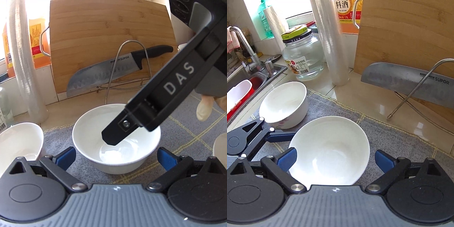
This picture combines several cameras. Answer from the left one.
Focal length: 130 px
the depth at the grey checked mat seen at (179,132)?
21.8 centimeters
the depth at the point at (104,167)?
12.6 centimeters
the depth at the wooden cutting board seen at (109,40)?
26.9 centimeters
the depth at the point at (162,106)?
5.9 centimeters
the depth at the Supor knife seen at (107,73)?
27.8 centimeters
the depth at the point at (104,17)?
25.4 centimeters
